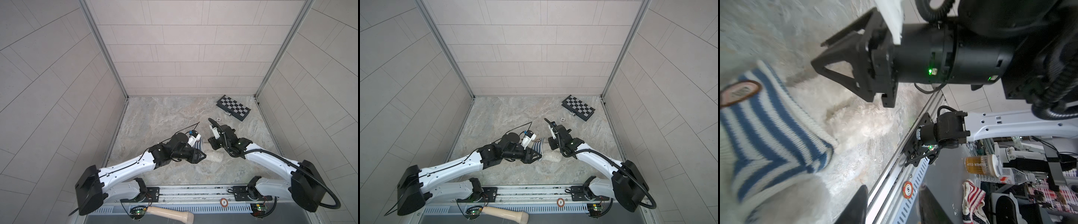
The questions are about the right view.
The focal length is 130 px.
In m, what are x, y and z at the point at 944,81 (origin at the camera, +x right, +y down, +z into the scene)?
(0.057, -0.038, 0.135)

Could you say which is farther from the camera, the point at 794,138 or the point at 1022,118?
the point at 1022,118

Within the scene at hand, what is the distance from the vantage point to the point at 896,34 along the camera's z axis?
107mm

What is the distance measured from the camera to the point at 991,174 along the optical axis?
1.826 ft

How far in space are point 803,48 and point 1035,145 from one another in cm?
141.5

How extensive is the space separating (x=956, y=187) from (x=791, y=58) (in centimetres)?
66.1

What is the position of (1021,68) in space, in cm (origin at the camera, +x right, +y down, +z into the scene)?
(11.6, -4.3, 11.2)

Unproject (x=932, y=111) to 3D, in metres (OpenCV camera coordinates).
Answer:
(0.165, -0.031, 0.526)

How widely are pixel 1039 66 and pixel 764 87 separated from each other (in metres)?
0.263

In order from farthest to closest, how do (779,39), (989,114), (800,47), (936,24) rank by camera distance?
(989,114) → (800,47) → (779,39) → (936,24)

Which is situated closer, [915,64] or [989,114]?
[915,64]

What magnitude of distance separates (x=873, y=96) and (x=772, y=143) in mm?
108

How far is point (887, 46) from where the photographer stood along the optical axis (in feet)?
0.330

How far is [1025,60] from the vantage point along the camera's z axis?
11.0 centimetres

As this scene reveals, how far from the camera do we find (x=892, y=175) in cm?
32.3

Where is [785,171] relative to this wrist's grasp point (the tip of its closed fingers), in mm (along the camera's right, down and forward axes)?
(-104, -4, 28)

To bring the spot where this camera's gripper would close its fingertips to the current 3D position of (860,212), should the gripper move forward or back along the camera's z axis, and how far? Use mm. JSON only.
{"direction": "back", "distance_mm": 22}

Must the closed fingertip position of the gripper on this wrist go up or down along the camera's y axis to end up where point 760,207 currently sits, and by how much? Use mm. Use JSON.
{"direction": "down", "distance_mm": 21}

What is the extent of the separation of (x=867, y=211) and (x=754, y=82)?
271 millimetres

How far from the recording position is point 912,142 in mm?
385

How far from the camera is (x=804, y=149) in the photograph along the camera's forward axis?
138 millimetres

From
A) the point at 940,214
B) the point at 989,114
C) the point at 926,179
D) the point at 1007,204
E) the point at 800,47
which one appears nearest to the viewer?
the point at 940,214

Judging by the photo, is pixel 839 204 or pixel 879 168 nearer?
pixel 839 204

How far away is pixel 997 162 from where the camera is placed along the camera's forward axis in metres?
0.556

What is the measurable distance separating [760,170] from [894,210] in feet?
0.926

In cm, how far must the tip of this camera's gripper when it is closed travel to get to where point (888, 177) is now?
23.9

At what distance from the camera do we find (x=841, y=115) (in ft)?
0.610
